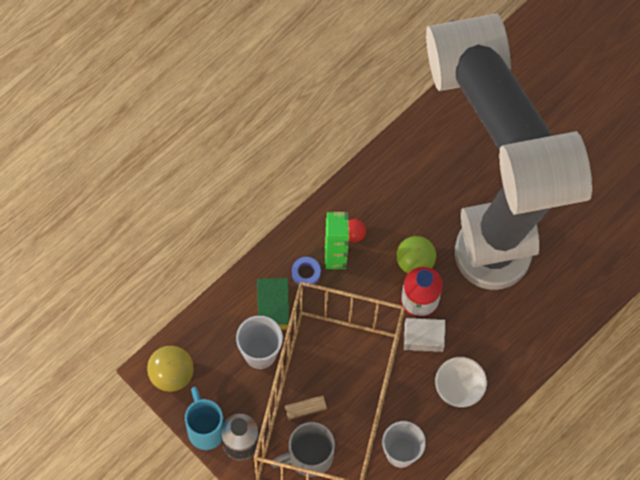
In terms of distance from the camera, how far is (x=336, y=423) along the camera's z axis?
3.62 meters

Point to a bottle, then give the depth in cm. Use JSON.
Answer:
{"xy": [421, 292], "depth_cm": 358.1}

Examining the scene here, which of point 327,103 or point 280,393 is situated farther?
point 327,103

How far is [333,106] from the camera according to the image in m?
4.70

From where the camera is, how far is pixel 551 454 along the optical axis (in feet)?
14.59

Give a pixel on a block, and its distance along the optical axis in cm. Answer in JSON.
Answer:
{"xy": [305, 407], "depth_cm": 361.9}

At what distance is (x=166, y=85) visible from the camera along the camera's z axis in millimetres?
4708

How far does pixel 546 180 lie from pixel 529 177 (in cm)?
2.7

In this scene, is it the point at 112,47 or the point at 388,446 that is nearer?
the point at 388,446

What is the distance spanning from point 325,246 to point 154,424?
0.93 m

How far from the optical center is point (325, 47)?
474.3cm

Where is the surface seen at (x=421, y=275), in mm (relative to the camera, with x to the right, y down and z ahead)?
(181, 63, 3564)

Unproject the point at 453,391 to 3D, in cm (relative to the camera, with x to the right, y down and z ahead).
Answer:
(24.3, 27.6, 364.1)

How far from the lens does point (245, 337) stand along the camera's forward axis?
361.9 cm

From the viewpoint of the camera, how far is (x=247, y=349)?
3660 millimetres

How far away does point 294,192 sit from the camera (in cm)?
463.0

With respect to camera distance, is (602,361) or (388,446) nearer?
(388,446)

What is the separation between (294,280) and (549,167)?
2.633 ft

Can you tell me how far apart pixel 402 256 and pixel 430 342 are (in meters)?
0.17
